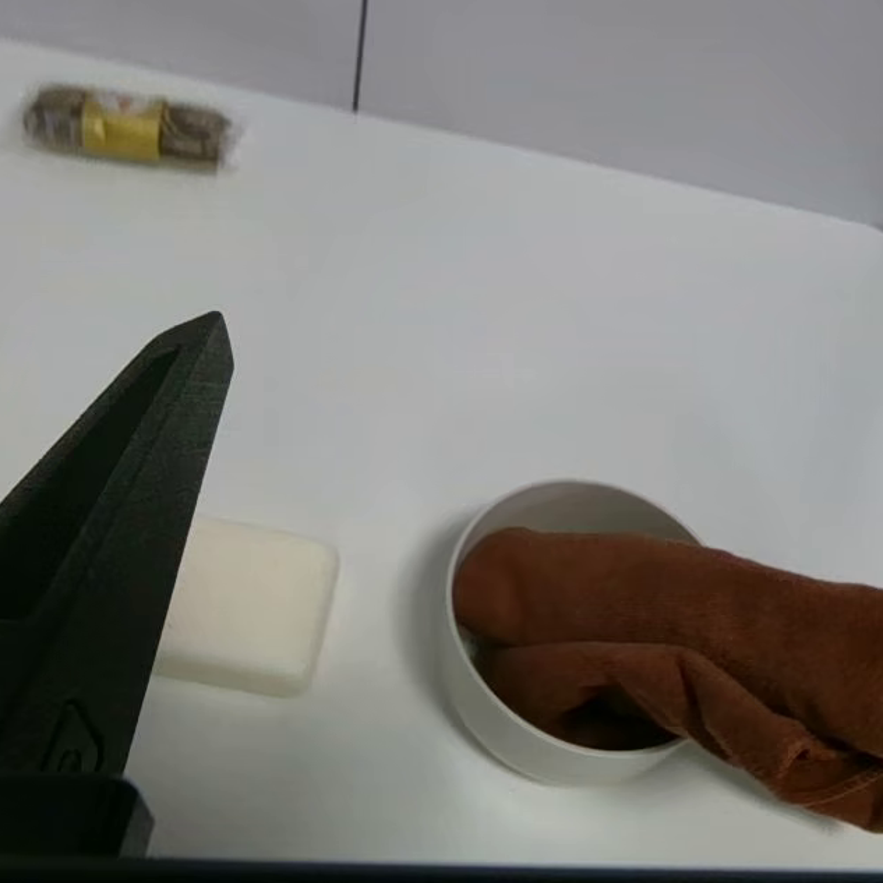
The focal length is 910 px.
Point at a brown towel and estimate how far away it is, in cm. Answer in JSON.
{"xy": [645, 634], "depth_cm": 30.3}
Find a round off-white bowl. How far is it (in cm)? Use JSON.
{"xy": [571, 508], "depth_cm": 38.4}
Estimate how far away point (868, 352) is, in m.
0.575
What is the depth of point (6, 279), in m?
0.479
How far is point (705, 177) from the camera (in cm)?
66.0
